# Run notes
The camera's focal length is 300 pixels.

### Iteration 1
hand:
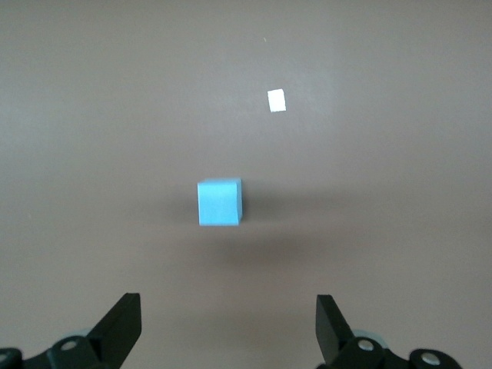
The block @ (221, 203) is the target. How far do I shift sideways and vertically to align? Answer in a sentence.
That's 2.9 cm to the left and 1.7 cm up.

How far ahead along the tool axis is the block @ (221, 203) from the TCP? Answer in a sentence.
The block @ (221, 203) is 26.6 cm ahead.


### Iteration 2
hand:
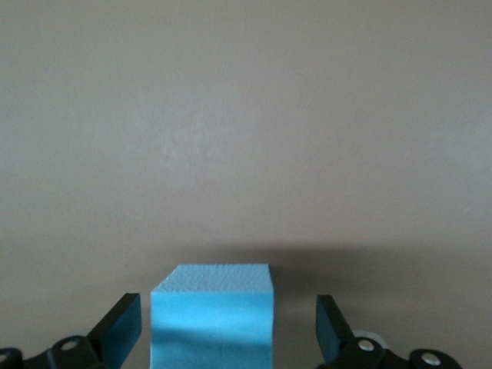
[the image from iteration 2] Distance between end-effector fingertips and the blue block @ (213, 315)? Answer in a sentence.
That's about 3.7 cm.

